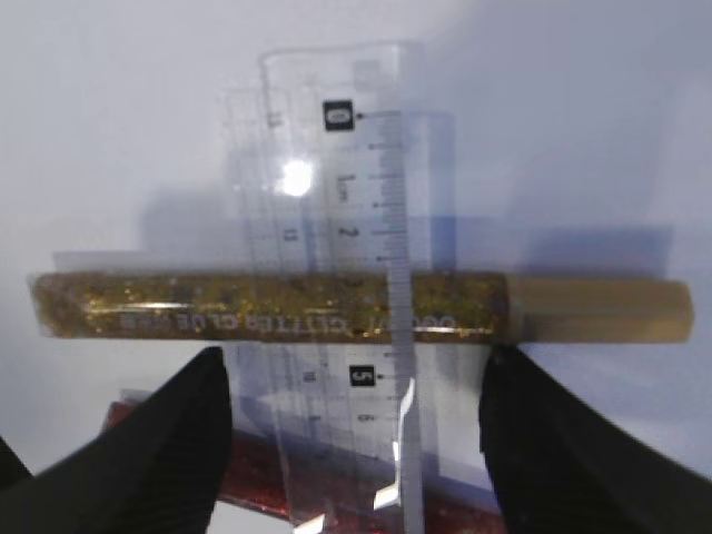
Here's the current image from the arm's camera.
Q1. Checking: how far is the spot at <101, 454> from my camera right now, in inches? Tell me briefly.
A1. Around 3.1 inches.

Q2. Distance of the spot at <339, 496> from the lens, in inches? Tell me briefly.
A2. Somewhere near 4.8 inches.

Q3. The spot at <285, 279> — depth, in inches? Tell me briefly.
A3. About 4.3 inches from the camera.

